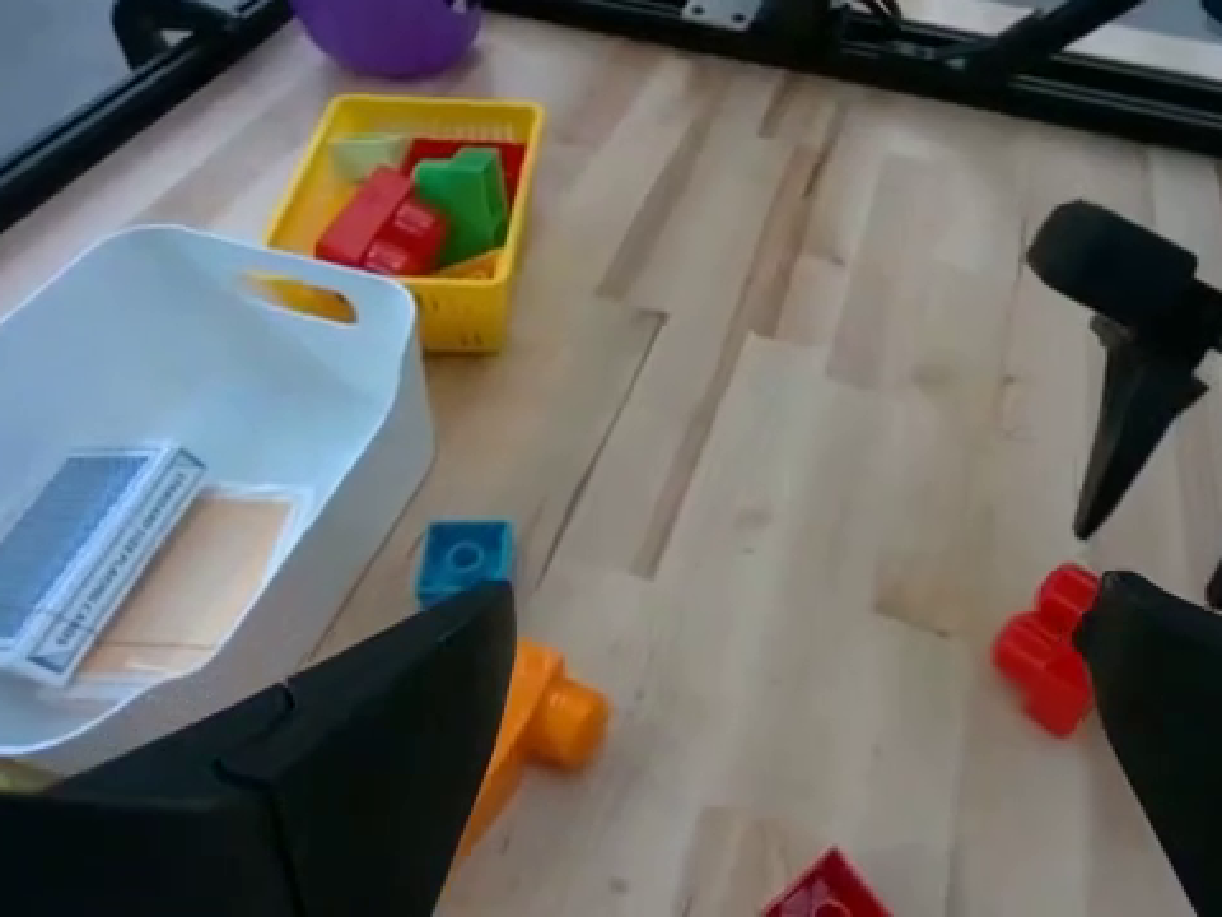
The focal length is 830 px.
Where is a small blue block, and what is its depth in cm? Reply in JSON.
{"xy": [469, 551], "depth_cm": 31.9}
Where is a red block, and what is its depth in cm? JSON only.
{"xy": [1034, 653], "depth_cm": 30.3}
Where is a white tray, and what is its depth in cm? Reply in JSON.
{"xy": [141, 355], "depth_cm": 35.1}
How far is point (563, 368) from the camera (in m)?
0.41
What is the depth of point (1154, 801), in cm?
9.0
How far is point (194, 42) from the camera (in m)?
0.54
